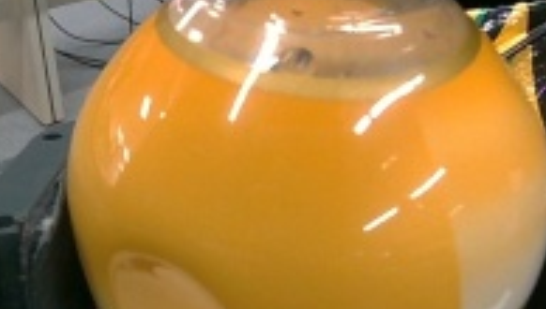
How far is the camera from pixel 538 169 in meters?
0.072

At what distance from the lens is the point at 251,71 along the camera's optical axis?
0.210 ft

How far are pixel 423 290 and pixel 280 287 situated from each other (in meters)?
0.014

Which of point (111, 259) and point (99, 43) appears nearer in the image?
point (111, 259)

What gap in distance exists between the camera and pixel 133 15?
205.9 centimetres

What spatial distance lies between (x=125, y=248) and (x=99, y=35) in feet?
6.707

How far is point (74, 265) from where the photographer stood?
3.26 inches

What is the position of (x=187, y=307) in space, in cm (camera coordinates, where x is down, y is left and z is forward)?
(1.6, 0.9, 6.6)

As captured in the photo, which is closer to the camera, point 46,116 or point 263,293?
point 263,293

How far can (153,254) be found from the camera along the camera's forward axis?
65mm

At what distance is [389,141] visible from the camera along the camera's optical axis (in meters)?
0.062

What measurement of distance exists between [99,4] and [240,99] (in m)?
2.232

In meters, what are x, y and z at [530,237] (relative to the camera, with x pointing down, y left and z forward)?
(0.009, -0.029, 0.070)

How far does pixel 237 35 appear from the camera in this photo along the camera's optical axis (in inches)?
2.60

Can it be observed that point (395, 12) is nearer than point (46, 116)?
Yes

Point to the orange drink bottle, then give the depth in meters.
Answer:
(310, 186), 0.060 meters

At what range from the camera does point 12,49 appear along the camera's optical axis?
1551 mm
